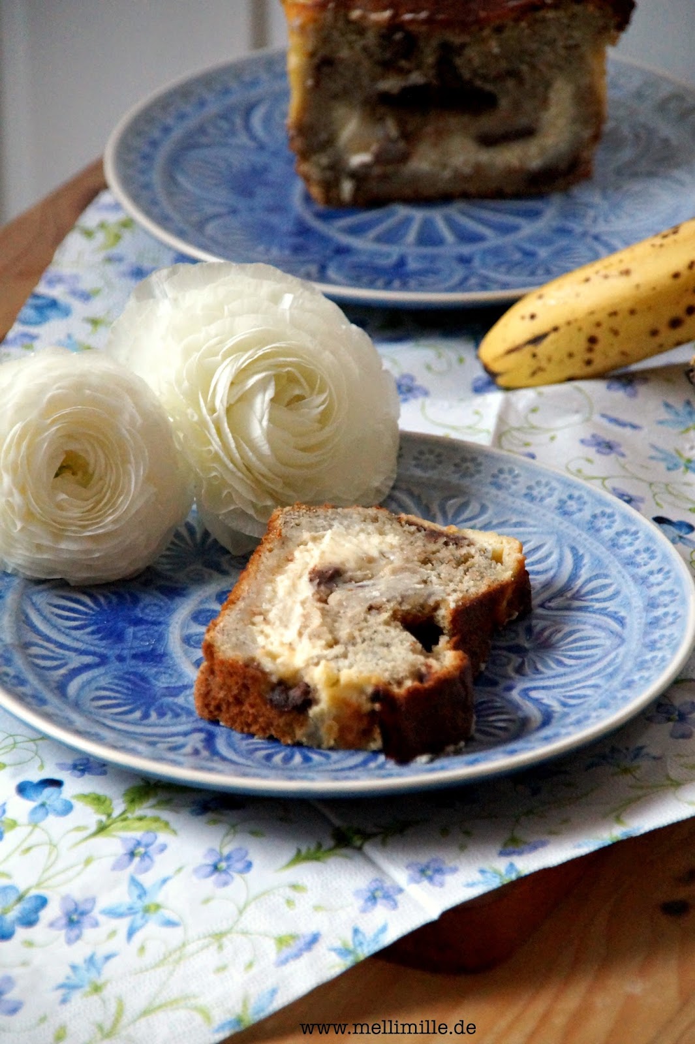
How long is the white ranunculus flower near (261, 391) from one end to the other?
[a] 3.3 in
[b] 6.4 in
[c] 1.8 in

[a] 3.3 in

